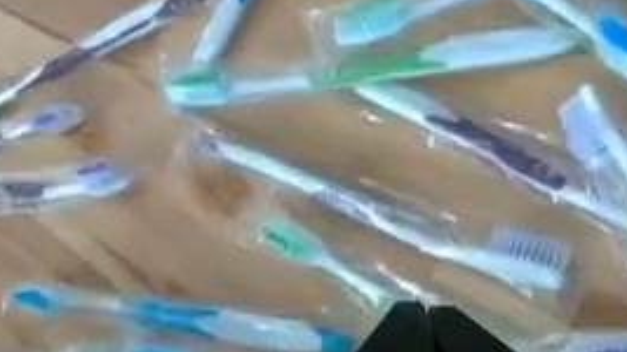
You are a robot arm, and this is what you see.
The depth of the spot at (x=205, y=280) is 33.7 cm.
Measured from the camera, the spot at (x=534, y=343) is 24.9 cm away.
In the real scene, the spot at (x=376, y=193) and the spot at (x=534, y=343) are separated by 8.9 cm, point to point.
